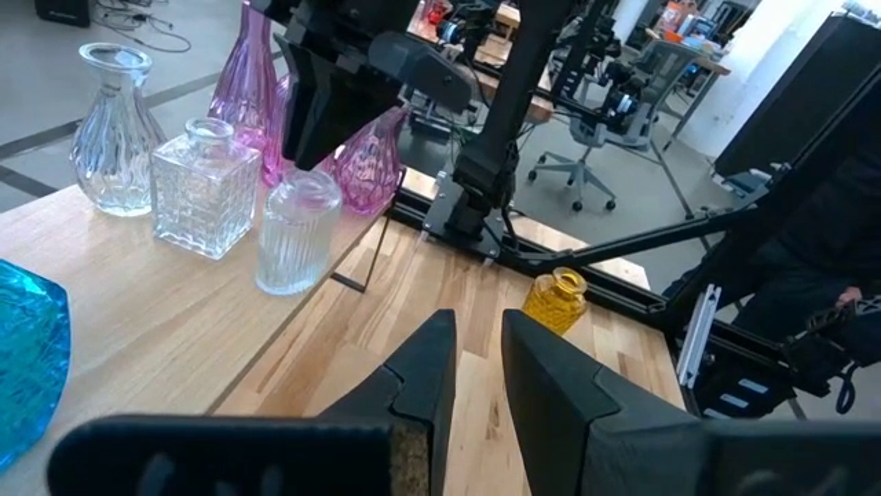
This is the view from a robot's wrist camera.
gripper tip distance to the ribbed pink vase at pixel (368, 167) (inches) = 12
